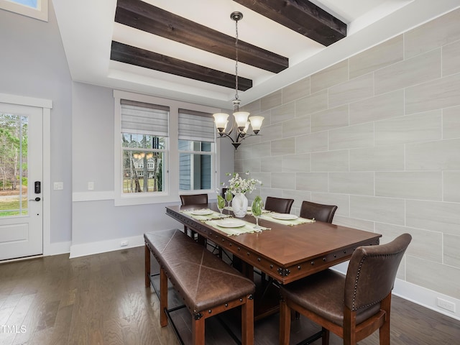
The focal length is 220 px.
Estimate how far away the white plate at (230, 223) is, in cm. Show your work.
Opposite edges: (216, 223), (245, 223)
Physical size ≈ 26.8 cm
Size in pixels = 245 − 216 = 29 px
Depth = focal length × physical size / size in pixels = 220 × 26.8 / 29 = 203.3 cm
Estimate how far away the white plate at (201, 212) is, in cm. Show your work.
Opposite edges: (190, 212), (213, 212)
Physical size ≈ 26.4 cm
Size in pixels = 213 − 190 = 23 px
Depth = focal length × physical size / size in pixels = 220 × 26.4 / 23 = 252.5 cm
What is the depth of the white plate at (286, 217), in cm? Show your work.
Opposite edges: (271, 215), (298, 217)
Physical size ≈ 28.3 cm
Size in pixels = √((298 − 271)² + (217 − 215)²) = 27 px
Depth = focal length × physical size / size in pixels = 220 × 28.3 / 27 = 230.6 cm
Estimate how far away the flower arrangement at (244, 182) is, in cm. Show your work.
Opposite edges: (227, 184), (261, 182)
Physical size ≈ 36.3 cm
Size in pixels = √((261 − 227)² + (184 − 182)²) = 34 px
Depth = focal length × physical size / size in pixels = 220 × 36.3 / 34 = 234.9 cm
